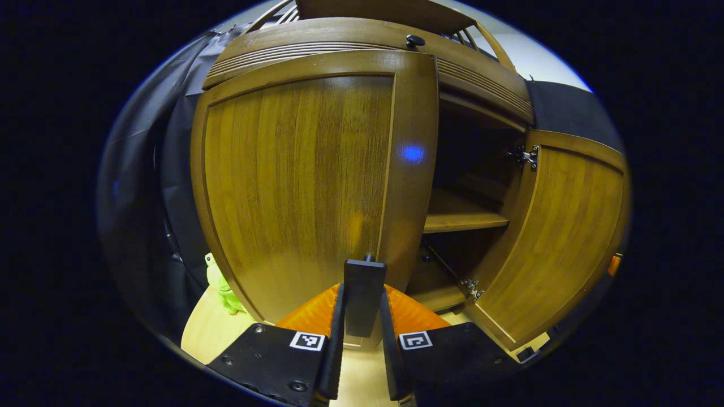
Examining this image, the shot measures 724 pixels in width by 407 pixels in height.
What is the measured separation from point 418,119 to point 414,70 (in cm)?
4.4

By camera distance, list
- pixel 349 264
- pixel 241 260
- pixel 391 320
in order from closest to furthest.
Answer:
pixel 391 320, pixel 349 264, pixel 241 260

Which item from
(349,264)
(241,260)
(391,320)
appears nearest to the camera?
(391,320)

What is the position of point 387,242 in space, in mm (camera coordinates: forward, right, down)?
(126, 19, 31)

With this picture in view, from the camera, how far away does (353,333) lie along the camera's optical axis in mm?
139

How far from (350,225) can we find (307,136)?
0.265 feet

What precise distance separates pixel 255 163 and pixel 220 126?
0.202 feet

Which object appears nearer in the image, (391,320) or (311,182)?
(391,320)

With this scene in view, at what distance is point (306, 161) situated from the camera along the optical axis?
12.6 cm

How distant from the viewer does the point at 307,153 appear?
0.12 metres

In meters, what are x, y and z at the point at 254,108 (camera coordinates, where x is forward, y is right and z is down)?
(0.110, -0.088, -0.090)

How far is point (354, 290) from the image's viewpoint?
118 mm

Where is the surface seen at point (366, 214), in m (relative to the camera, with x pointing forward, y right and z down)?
(0.127, 0.004, 0.008)

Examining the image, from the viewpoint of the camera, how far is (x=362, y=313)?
0.409 feet

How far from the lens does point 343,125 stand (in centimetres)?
11.1

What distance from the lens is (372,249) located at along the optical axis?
133mm

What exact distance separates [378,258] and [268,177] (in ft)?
0.38

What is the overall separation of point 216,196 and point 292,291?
5.64 inches

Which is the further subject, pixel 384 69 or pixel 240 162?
pixel 240 162

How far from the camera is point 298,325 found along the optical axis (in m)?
0.07

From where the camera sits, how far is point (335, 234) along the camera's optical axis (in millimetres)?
139

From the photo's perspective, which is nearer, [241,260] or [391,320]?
[391,320]

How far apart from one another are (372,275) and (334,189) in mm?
73
